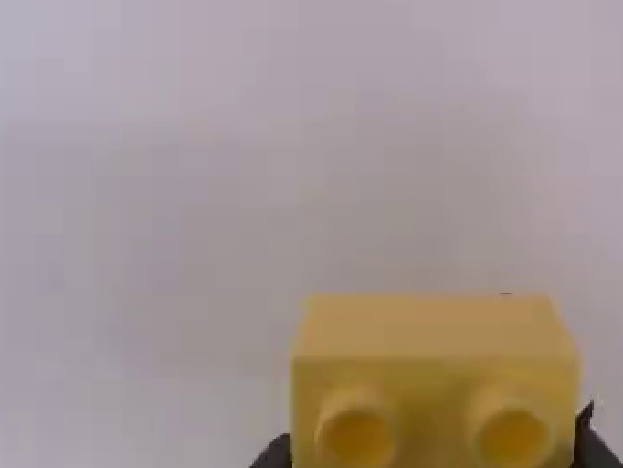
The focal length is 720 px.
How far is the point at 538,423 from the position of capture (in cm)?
7.6

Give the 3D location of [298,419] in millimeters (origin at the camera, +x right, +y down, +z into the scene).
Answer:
(-1, 21, 82)

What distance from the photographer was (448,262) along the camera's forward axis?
15.4cm

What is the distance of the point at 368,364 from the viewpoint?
79 mm

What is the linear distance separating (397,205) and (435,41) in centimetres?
3.6

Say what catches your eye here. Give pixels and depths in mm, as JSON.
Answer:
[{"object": "yellow four-stud block", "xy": [437, 465], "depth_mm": 79}]

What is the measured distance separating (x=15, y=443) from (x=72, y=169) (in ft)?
0.21

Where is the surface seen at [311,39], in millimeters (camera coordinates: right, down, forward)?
(0, -42, 155)

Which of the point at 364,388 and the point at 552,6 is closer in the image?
the point at 364,388

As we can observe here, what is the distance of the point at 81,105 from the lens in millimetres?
167

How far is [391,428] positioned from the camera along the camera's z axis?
78 mm

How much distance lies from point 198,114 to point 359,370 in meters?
0.10

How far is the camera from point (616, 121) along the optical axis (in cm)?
14.4

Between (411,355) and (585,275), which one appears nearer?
(411,355)

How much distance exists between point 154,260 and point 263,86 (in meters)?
0.05

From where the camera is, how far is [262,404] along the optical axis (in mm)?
166

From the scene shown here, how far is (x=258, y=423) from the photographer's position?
16.6 centimetres

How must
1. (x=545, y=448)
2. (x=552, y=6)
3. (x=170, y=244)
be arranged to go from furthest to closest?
(x=170, y=244)
(x=552, y=6)
(x=545, y=448)
